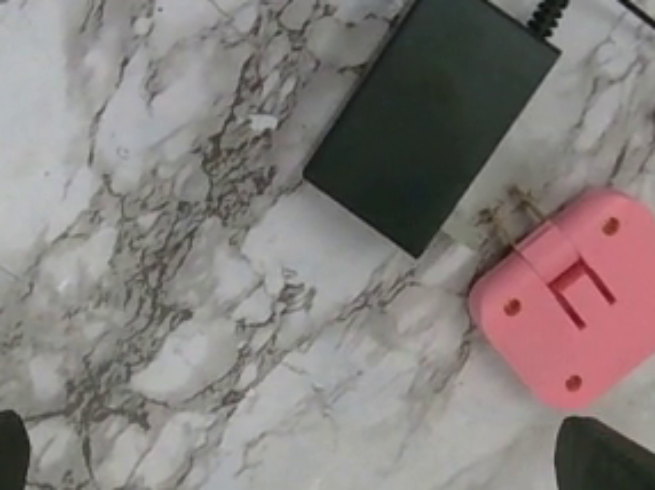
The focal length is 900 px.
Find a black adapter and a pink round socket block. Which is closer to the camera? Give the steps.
Black adapter: pixel (456, 69), depth ≈ 25.7 cm
Pink round socket block: pixel (594, 289), depth ≈ 29.0 cm
Compare the depths: 25.7 < 29.0
Closer to the camera: black adapter
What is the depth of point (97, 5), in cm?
27.6
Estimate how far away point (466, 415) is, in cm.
31.9
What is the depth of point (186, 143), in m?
0.29
